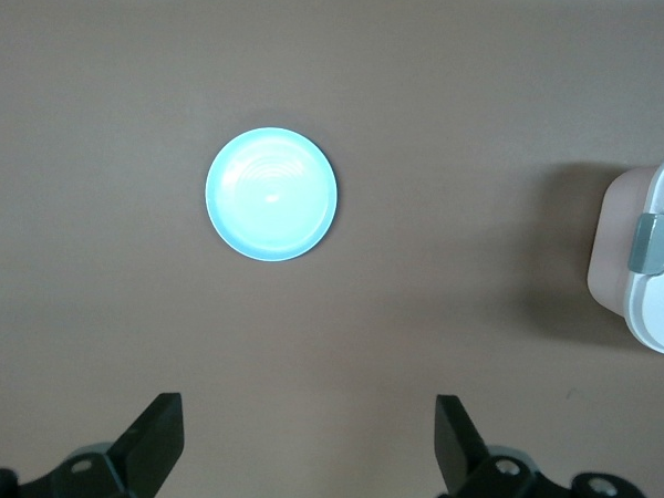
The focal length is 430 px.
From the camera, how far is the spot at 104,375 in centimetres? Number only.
66.4
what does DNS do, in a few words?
translates domain names to IP addresses
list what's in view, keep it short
round plate, lidded box, two gripper fingers
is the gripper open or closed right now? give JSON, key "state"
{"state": "open"}
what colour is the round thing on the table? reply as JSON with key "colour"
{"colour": "light blue"}
